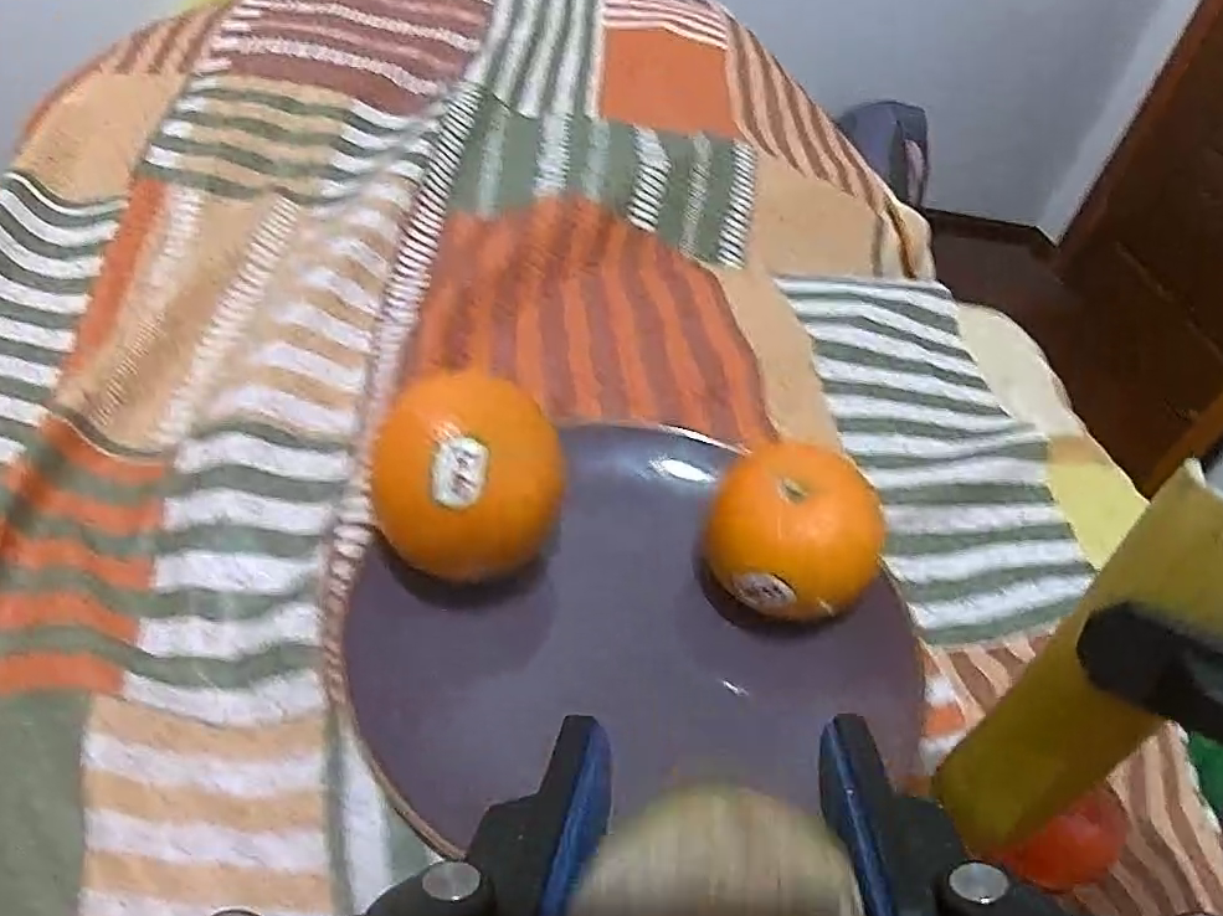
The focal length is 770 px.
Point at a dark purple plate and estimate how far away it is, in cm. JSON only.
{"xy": [466, 682], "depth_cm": 22.6}
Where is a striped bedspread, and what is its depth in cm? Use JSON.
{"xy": [355, 176], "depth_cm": 36.4}
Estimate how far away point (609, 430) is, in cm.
29.9
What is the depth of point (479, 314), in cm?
32.1
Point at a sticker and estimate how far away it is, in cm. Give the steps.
Pixel: (458, 468)
Edges: (454, 509), (463, 435)
Size in the image = √((463 - 454)² + (509 - 435)²) = 75 px
Real size ≈ 2.2 cm
Distance = focal length · real size / size in the image = 770 · 2.2 / 75 = 22.6 cm
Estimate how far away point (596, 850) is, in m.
0.085
